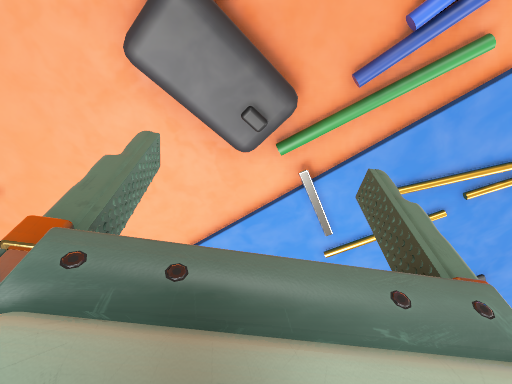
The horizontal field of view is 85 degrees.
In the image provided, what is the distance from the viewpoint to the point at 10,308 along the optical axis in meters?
0.048

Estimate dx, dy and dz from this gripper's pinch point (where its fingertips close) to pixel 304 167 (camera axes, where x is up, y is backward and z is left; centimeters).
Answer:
(2.2, -25.0, -6.5)

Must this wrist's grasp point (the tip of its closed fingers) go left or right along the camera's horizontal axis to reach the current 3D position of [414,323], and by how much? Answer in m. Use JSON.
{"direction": "right", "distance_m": 0.029}

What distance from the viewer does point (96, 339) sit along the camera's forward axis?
0.045 meters

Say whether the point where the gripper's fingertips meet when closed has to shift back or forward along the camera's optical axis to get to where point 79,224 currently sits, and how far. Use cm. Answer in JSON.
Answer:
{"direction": "back", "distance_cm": 7.0}

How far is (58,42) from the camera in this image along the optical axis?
0.292m

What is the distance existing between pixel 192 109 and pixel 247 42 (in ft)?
0.292

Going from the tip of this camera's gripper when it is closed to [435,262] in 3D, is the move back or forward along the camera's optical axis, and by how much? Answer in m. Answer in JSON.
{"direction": "back", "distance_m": 0.055}

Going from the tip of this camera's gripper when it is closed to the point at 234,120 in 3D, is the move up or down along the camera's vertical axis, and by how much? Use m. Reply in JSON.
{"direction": "up", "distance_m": 0.066}

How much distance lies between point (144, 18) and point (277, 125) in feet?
0.544

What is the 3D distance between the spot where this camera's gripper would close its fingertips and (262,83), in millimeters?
170

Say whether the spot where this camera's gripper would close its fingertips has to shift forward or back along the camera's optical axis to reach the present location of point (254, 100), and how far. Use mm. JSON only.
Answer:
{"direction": "forward", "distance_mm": 148}

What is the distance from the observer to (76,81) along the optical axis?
31.6 centimetres

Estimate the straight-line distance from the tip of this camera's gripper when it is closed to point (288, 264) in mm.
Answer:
91

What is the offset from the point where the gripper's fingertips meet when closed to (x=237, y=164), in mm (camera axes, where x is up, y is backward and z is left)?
(25, -240, 31)

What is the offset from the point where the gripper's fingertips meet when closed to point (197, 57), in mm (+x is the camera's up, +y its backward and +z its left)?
(117, -119, 62)

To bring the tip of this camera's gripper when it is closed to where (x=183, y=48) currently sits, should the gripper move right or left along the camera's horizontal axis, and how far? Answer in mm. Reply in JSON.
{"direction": "left", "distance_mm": 74}

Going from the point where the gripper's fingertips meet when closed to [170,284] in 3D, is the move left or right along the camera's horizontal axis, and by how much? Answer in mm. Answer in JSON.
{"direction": "left", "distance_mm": 22}

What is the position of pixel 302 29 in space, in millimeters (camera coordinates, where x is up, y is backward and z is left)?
(173, -297, -50)

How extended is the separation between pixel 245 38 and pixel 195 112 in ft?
0.299
